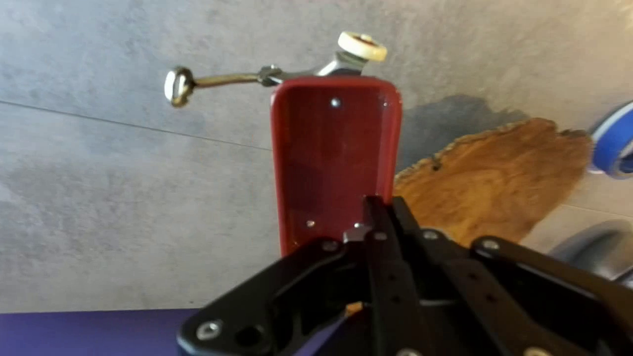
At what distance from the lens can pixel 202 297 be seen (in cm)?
39.4

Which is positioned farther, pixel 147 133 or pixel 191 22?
pixel 147 133

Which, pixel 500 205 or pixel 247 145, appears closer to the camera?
pixel 247 145

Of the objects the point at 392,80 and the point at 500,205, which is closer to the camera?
the point at 392,80

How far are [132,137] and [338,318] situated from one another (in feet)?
0.684

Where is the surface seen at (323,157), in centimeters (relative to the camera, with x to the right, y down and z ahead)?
(0.2, -1.0, 16.7)

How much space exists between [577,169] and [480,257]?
329 millimetres

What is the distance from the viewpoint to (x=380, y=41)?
265 mm

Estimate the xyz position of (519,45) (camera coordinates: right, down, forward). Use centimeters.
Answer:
(16.9, -11.2, 30.5)

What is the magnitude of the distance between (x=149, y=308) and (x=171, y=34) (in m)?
0.289

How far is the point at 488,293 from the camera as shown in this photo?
9.1 centimetres

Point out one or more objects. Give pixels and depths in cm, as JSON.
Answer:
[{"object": "worktop", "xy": [149, 237], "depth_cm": 32.2}, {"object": "red wagon", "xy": [336, 153], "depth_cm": 16.6}, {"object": "wooden tray", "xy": [484, 183], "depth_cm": 39.2}]

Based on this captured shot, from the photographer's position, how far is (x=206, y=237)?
34.0cm

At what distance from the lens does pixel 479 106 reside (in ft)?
1.097

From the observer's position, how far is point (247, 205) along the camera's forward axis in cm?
32.9

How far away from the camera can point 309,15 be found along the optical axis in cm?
24.0

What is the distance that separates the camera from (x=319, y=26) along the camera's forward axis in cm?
24.6

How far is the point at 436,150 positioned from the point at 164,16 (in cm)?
25.8
